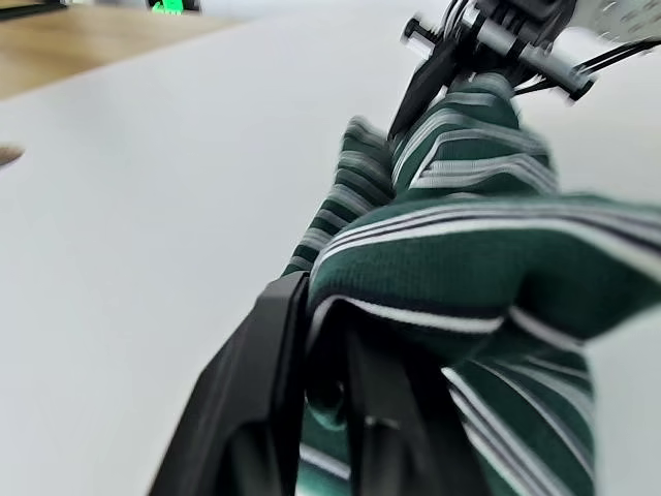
Of the two, point 378,307 and point 470,130, the one nearest the camera is point 378,307.
Of the two, point 580,475 and point 518,304, the one nearest the camera is point 518,304.
Of the two, point 463,125 and point 414,322, the one nearest the camera is point 414,322.
Between point 518,304 and point 470,130, the distance is 10.6 cm.
The Euclidean distance from point 463,125 to point 414,322 measures 11.7 cm.
As the crow flies, point 378,307 to point 532,302 is 2.9 cm.
Point 532,302 has a depth from the camera of 6.0 cm.
